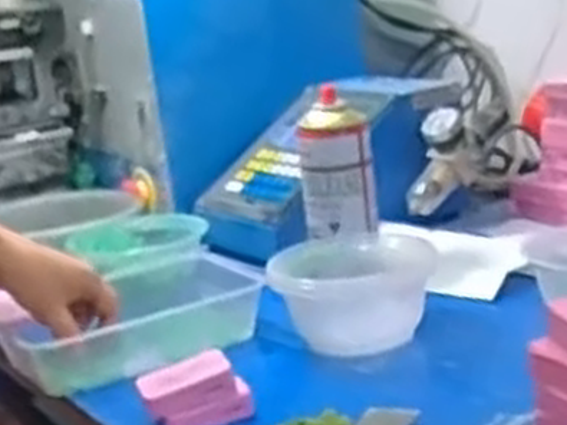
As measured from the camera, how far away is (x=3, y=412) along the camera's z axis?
1.121 m

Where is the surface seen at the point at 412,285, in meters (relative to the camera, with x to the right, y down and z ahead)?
(0.101, 0.056, 0.877)

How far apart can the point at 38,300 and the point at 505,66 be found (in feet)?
2.150

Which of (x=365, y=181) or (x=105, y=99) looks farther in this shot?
(x=105, y=99)

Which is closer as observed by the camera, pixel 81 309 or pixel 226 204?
pixel 81 309

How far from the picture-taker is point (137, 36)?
3.959 ft

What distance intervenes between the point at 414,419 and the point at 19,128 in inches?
28.31

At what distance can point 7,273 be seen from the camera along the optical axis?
0.892 metres

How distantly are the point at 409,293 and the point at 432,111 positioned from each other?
32.0 cm

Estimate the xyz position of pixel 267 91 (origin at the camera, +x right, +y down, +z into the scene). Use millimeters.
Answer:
(-17, -134, 1273)

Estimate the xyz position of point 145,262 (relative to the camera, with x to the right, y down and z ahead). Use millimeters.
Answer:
(-129, 47, 1067)

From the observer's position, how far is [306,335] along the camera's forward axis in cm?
90.1

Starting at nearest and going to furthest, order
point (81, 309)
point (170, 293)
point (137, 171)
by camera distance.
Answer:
point (81, 309) → point (170, 293) → point (137, 171)

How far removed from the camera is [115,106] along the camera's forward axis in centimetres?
131.4

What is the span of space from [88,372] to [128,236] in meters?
0.248

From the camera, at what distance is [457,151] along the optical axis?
3.682 ft

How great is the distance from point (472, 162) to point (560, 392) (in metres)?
0.567

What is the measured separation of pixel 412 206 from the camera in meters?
1.119

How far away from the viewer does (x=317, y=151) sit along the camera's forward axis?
997mm

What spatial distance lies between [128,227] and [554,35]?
516mm

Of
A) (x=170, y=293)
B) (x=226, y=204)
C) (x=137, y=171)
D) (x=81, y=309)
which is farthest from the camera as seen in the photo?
(x=137, y=171)

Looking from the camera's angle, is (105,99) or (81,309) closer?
(81,309)

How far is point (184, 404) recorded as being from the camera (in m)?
0.781
